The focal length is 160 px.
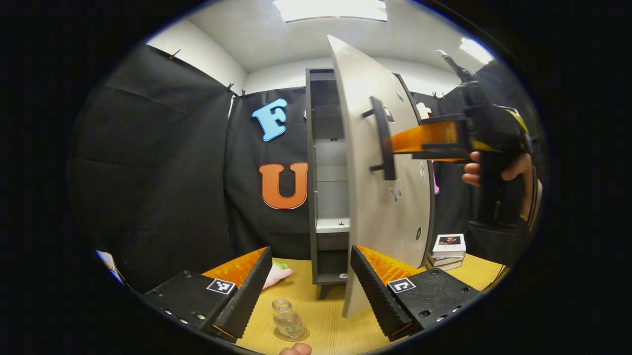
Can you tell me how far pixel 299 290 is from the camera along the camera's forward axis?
462 mm

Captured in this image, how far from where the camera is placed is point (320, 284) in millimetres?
370

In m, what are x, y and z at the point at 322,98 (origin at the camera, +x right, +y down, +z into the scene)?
(0.035, -0.378, 0.588)

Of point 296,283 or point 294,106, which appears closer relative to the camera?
point 296,283

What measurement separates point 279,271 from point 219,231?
47.6 cm

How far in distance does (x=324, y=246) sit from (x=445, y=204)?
77.0cm

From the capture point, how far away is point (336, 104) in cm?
65.3

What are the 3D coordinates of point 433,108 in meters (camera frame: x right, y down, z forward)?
(0.882, -0.582, 0.810)

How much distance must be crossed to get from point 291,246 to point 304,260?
0.12m

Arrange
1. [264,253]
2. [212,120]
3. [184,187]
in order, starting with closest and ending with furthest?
[264,253], [184,187], [212,120]

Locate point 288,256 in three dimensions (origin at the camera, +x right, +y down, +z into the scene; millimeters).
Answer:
(-147, 509, 791)

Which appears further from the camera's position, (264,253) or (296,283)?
(296,283)

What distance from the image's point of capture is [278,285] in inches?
19.59

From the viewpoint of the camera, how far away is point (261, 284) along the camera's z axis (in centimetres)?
9.5

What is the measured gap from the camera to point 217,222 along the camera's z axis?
0.75 m

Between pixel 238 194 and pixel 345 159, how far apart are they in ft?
2.09

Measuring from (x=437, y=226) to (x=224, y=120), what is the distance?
1.53 meters

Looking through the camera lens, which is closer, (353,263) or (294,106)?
(353,263)

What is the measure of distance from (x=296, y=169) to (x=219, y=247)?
0.70m

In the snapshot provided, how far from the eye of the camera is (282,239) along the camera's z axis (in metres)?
0.80

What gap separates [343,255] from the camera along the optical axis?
1.803ft

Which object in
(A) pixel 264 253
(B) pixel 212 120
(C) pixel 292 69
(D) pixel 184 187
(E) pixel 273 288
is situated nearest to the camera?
(A) pixel 264 253

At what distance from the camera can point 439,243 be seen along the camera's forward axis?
48.9 cm
